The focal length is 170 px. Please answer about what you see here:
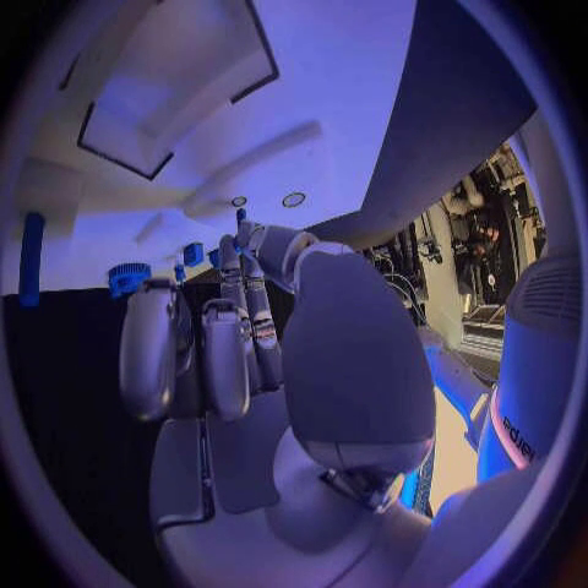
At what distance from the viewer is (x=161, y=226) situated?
0.114 m

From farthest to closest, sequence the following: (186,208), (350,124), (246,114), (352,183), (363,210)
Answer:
(363,210) > (352,183) > (186,208) > (350,124) > (246,114)

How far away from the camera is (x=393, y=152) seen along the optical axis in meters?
0.111

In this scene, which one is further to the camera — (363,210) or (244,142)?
(363,210)

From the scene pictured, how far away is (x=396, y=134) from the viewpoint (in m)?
0.089

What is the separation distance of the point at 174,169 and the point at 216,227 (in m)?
0.077

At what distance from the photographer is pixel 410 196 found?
20.7 cm

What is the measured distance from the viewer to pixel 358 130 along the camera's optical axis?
0.282 feet

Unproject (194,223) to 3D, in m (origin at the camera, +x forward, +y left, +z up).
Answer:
(0.130, 0.087, 0.050)

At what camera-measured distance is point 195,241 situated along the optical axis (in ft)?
0.524

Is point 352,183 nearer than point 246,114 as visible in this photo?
No

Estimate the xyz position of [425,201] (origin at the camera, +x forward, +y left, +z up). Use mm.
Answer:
(232, -255, 138)

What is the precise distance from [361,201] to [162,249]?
0.252 meters

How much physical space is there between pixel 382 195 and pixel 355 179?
78 mm

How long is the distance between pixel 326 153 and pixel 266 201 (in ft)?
0.199

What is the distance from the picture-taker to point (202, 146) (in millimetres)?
68

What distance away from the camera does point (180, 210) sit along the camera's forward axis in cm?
10.7

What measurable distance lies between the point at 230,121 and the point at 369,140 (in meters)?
0.098

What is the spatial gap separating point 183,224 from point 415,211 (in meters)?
0.405

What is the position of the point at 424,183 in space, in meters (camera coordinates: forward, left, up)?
(0.167, -0.188, 0.123)

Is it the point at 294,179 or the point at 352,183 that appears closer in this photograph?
the point at 294,179

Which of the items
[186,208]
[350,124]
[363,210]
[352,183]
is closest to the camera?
[350,124]

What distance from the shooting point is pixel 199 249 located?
0.532 feet
